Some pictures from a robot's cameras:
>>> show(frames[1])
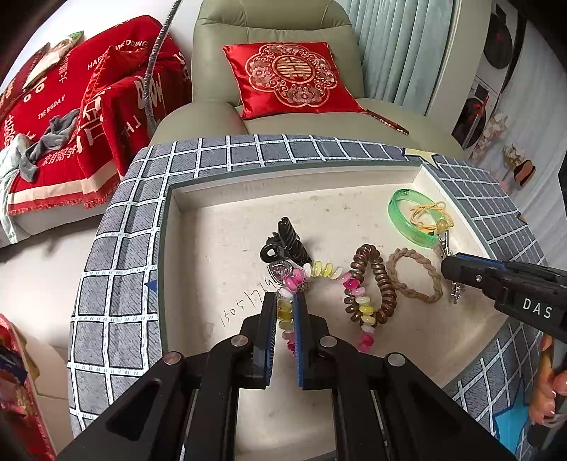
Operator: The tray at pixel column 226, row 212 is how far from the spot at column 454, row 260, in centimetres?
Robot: approximately 19.9 cm
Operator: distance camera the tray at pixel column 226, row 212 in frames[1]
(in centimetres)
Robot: approximately 19.1 cm
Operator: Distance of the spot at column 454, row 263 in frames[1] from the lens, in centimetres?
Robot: approximately 13.2 cm
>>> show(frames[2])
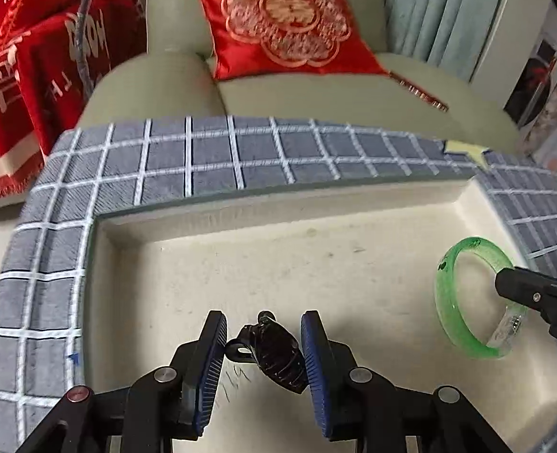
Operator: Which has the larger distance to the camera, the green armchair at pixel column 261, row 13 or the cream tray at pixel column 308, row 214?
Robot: the green armchair
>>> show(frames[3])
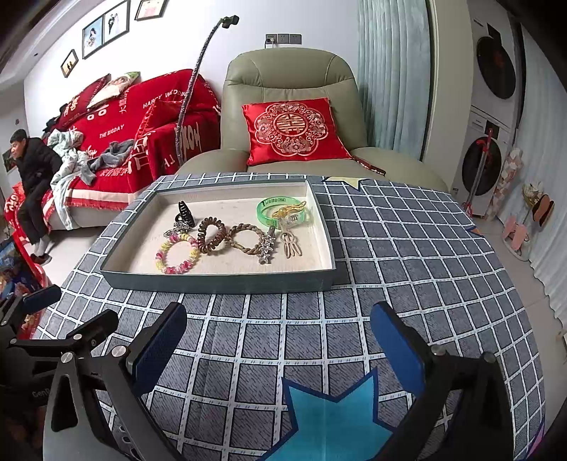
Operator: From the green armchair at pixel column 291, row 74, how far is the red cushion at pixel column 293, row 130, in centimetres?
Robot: approximately 42.3 cm
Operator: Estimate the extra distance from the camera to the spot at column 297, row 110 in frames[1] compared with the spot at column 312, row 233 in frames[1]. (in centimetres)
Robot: approximately 38.8 cm
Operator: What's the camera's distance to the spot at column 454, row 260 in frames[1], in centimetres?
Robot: approximately 13.2 cm
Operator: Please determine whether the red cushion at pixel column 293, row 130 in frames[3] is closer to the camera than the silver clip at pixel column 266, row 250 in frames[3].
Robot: no
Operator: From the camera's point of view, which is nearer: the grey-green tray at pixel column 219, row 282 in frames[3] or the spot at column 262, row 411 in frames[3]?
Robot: the spot at column 262, row 411 in frames[3]
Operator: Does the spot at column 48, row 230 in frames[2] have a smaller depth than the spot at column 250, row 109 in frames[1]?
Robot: yes
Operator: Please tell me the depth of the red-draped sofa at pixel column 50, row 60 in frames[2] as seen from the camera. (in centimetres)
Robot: approximately 39.8 cm
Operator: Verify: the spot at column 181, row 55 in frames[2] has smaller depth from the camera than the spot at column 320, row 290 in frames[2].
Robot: no
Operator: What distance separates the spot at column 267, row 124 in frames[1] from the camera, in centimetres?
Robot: approximately 54.0 cm
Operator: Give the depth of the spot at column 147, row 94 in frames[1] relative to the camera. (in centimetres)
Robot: approximately 38.6 cm
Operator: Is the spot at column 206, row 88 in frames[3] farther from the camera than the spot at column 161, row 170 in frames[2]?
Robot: yes
